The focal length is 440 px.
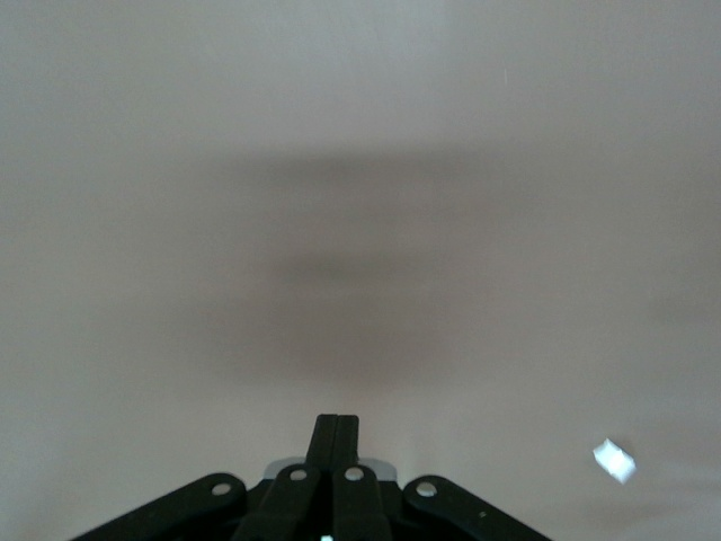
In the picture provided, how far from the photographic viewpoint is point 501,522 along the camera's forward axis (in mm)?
96

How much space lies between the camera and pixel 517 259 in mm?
483

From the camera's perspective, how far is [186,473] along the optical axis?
0.623 meters

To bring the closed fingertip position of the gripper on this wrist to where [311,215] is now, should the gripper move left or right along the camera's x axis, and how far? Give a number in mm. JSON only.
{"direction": "left", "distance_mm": 45}

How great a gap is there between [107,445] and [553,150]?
67.3 cm

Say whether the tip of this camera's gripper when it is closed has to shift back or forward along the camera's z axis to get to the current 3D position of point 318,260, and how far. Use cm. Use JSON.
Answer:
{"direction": "forward", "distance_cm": 31.8}

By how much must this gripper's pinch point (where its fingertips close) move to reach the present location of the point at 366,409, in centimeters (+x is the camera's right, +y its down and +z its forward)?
(1.4, 11.4, 40.9)

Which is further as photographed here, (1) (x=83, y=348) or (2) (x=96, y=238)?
(1) (x=83, y=348)

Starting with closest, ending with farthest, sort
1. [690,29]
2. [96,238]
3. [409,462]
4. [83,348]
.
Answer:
[690,29]
[96,238]
[83,348]
[409,462]

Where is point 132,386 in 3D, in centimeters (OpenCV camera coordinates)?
(-29.6, 14.2, 55.4)

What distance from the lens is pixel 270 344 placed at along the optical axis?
1.733 ft

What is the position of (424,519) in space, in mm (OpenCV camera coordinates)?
(14, 57, 102)

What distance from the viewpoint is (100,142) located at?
16.75 inches

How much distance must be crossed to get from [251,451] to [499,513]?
571 mm

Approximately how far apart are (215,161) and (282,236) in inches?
3.92

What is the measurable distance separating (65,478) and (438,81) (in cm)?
72.3

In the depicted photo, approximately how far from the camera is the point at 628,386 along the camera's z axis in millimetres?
561

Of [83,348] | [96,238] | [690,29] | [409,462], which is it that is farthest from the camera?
[409,462]

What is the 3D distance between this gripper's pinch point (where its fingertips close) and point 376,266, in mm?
330

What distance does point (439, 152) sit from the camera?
433 mm

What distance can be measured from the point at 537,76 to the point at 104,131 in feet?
1.370

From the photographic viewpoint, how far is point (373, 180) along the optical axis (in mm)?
444

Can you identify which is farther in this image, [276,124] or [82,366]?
[82,366]

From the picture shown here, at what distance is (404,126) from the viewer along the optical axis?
0.422 m

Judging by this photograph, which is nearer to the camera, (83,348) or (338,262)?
(338,262)

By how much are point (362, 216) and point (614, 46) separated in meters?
0.281

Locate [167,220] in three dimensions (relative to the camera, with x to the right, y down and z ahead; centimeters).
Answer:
(-20.8, -5.8, 46.0)
